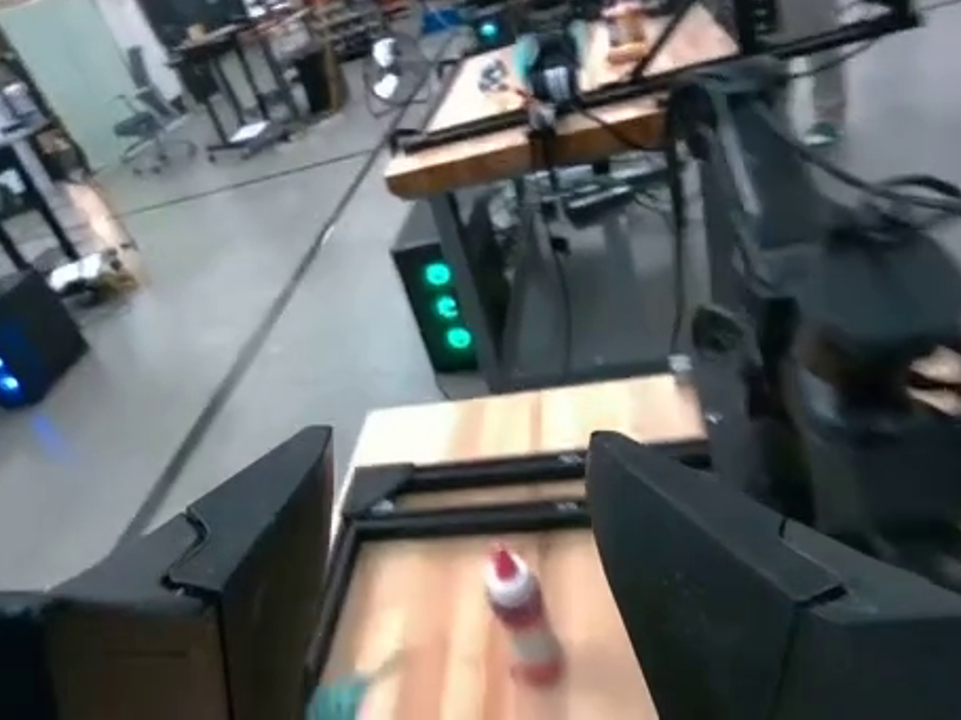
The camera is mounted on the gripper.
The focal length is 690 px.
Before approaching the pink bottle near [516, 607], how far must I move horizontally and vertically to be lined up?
Shift 2.2 inches to the right and 9.8 inches down.
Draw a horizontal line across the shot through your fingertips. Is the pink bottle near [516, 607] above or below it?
The pink bottle near [516, 607] appears below the fingertips in the shot.
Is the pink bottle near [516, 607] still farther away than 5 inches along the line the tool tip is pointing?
Yes
